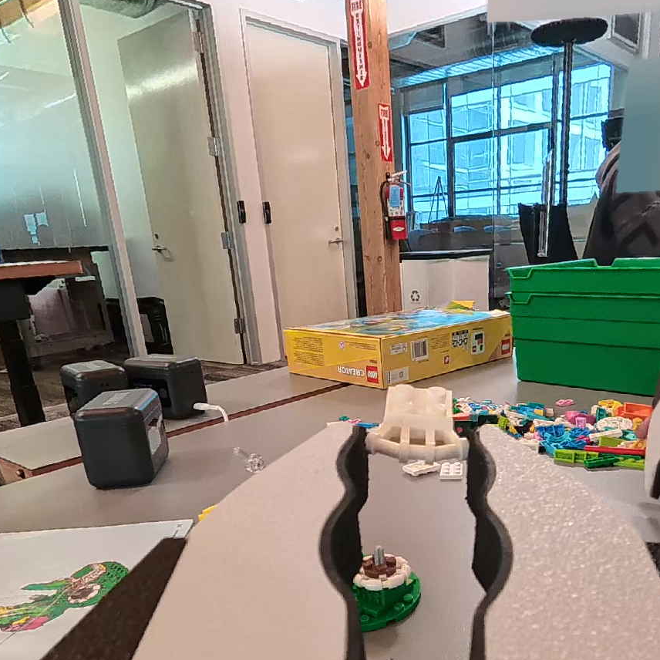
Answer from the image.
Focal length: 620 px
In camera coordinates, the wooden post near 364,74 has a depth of 403.2 centimetres.
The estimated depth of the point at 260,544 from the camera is 9.0 centimetres.
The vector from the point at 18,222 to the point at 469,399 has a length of 393.0 centimetres.
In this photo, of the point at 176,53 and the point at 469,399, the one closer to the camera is the point at 469,399.
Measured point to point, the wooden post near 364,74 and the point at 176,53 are 154.0 centimetres apart.
